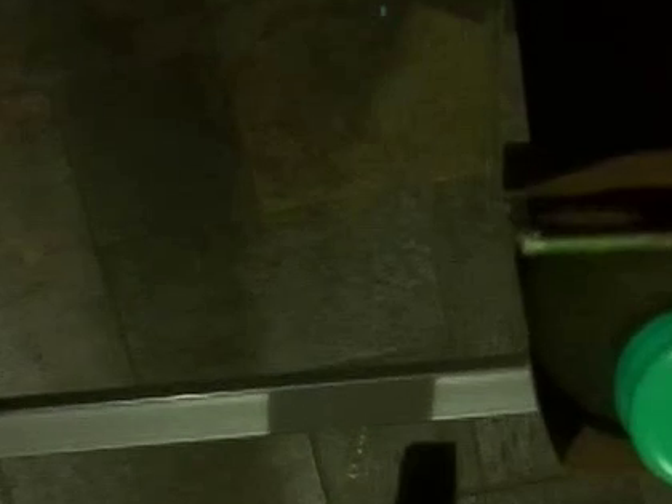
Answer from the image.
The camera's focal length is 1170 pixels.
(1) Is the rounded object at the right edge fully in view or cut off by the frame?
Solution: Cut off by the frame
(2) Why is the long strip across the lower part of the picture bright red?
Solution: It isn't red; it's pale grey with a darker section.
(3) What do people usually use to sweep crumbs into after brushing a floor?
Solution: A dustpan
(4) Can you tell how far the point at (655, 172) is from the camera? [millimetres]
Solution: ~213 mm
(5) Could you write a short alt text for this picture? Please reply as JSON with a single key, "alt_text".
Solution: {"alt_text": "A dim view of a grey, tile-like surface crossed by a pale strip, with a rounded green object at the right edge."}
